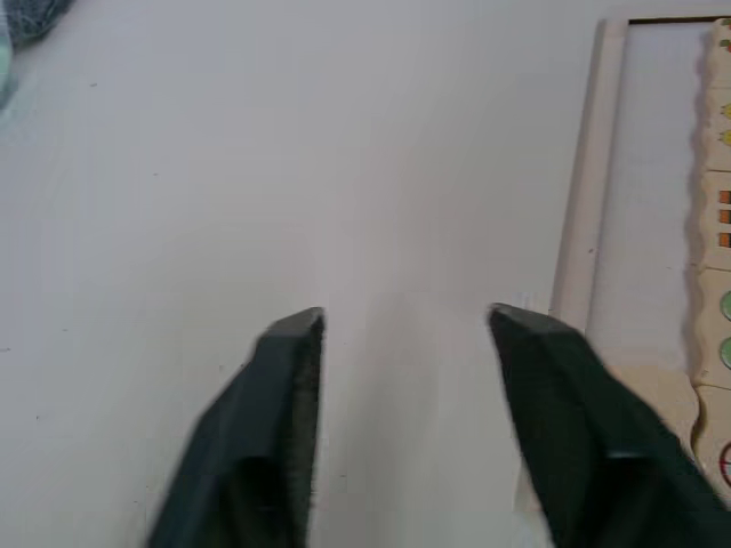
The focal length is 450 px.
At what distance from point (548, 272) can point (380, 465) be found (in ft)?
0.265

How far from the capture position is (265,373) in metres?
0.068

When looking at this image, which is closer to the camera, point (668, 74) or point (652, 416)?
point (652, 416)

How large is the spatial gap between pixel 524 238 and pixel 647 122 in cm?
6.4

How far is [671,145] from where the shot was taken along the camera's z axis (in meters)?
0.155

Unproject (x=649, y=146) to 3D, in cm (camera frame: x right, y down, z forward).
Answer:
(10.0, -4.5, 15.8)

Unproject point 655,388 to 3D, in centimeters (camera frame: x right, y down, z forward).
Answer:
(7.9, 3.2, 12.3)

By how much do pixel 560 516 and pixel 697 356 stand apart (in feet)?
0.279

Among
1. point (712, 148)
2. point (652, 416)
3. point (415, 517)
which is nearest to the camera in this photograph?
point (652, 416)

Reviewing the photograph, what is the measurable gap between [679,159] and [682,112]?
21mm

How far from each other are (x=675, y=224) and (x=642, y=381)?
54 millimetres

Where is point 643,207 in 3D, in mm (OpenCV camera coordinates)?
(92, -22, 148)

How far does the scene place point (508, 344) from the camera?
8.8cm

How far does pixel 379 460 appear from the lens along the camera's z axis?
0.434ft

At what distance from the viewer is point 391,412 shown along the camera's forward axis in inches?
5.45

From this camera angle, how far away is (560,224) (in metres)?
0.154

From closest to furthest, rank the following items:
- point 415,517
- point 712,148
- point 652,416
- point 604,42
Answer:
point 652,416 → point 415,517 → point 712,148 → point 604,42

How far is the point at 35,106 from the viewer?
28.2 centimetres

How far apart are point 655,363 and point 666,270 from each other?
1.20 inches

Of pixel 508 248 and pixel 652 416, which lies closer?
pixel 652 416

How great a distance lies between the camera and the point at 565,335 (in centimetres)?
7.5

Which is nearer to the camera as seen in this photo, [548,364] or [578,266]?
[548,364]

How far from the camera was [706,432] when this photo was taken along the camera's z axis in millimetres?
114
